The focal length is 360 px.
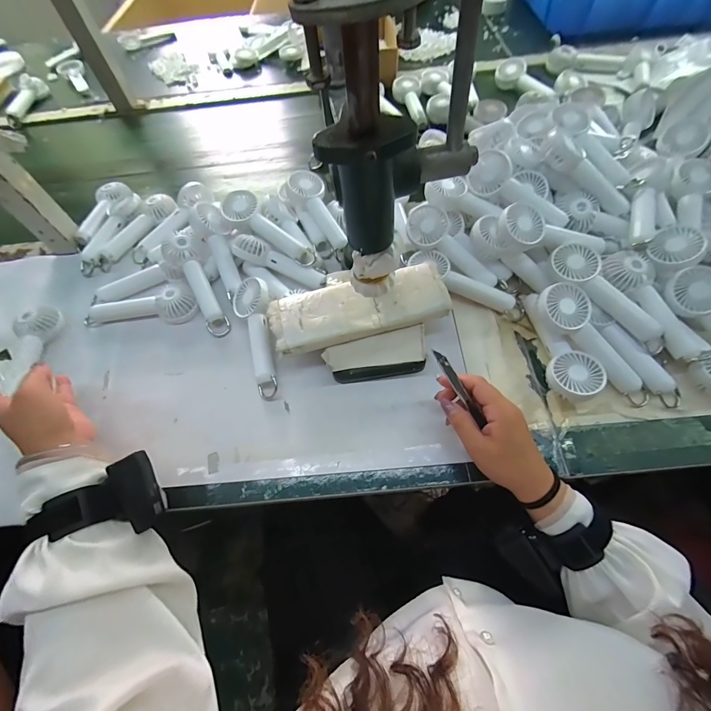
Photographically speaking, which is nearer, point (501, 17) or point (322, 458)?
point (322, 458)

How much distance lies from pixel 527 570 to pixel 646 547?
0.10 meters

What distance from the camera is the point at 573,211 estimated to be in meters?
0.47

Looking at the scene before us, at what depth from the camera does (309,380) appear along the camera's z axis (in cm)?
44.9

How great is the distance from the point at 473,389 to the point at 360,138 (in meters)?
0.25

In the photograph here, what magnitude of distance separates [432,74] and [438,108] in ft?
0.38

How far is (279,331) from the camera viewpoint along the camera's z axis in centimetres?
42.6

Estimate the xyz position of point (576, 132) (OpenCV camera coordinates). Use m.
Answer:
(0.304, -0.306, 0.490)

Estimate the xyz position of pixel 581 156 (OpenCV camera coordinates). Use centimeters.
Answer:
(29.6, -26.0, 46.5)

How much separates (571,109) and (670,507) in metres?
0.63

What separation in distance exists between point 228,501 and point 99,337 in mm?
311

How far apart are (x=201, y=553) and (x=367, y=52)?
1127 millimetres

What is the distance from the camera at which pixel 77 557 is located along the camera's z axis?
29.2 centimetres

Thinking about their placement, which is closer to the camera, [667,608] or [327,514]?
[667,608]

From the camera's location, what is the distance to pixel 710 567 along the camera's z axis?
53.9 centimetres

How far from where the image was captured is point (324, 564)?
514 millimetres

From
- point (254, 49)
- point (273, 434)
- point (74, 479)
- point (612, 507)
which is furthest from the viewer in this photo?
point (254, 49)

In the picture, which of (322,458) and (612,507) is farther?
(612,507)

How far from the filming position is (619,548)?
316 mm

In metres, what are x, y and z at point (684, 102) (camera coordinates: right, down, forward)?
(0.576, -0.442, 0.621)

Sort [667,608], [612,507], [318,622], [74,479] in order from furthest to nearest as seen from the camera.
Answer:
[612,507], [318,622], [74,479], [667,608]

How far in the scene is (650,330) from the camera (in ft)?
1.31

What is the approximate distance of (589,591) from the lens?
1.034 feet
